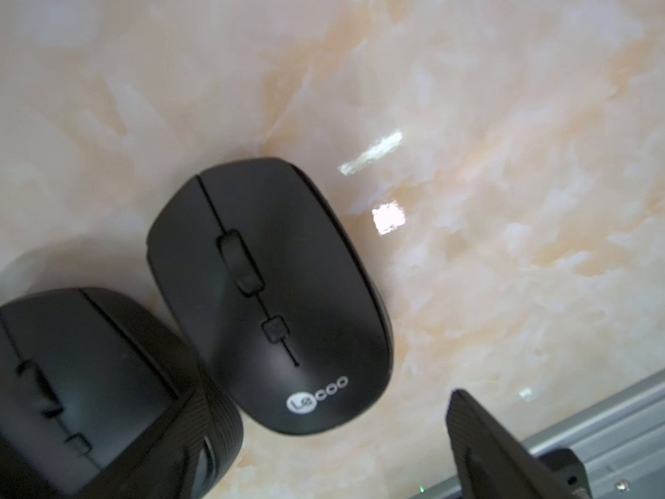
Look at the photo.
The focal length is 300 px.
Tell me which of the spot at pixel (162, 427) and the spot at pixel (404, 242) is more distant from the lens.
I'd go with the spot at pixel (404, 242).
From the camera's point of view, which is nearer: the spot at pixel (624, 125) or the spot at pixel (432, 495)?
Going with the spot at pixel (624, 125).
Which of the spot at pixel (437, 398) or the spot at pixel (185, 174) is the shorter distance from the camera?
The spot at pixel (185, 174) is closer.
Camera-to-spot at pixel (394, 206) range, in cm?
Its depth is about 10.6 cm.
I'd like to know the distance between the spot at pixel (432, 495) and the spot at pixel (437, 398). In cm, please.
Close to 8.5 cm.
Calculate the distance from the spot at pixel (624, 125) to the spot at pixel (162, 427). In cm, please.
Looks like 17.1 cm.
